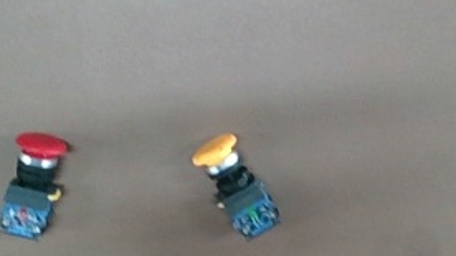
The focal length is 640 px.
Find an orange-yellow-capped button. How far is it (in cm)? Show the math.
Position in the image: (217, 147)
Endpoints: (200, 166), (232, 134)
Span in the image = √((232 - 200)² + (166 - 134)²) = 45 px
True span ≈ 3.5 cm
Depth = focal length · true span / span in the image = 640 · 3.5 / 45 = 49.8 cm
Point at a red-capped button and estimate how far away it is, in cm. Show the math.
Position in the image: (42, 146)
Endpoints: (16, 141), (67, 150)
Span in the image = √((67 - 16)² + (150 - 141)²) = 52 px
True span ≈ 3.8 cm
Depth = focal length · true span / span in the image = 640 · 3.8 / 52 = 46.8 cm
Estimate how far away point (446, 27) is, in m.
0.518
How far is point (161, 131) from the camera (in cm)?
51.9
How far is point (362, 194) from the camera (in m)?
0.539
